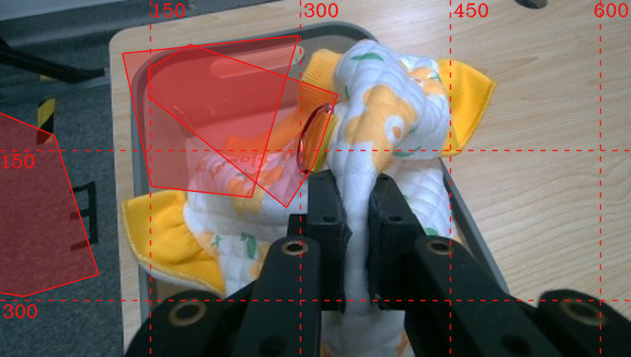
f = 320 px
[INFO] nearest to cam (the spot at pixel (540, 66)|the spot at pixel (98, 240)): the spot at pixel (540, 66)
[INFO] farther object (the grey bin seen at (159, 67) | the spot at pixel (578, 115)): the spot at pixel (578, 115)
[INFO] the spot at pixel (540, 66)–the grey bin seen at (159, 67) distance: 414 mm
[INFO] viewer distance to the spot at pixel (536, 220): 293 mm
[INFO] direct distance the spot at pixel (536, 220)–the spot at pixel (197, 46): 331 mm
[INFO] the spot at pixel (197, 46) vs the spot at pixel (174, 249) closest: the spot at pixel (174, 249)
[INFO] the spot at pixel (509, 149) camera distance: 327 mm
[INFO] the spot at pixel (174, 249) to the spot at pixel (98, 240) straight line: 861 mm
